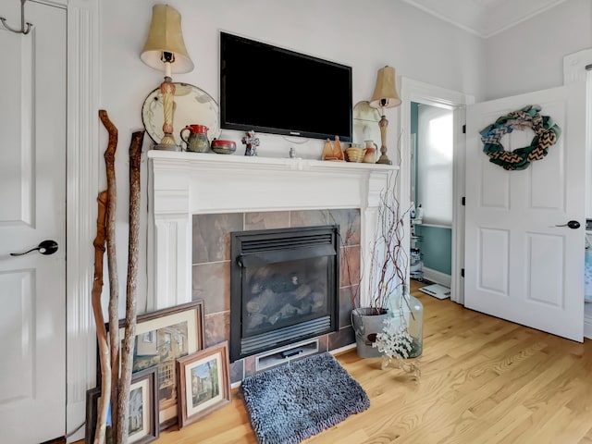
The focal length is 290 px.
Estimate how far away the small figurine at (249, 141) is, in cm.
175.0
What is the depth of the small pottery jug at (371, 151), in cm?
211.5
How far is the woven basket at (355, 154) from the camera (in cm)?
204.9
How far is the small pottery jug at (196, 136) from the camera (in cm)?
155.2
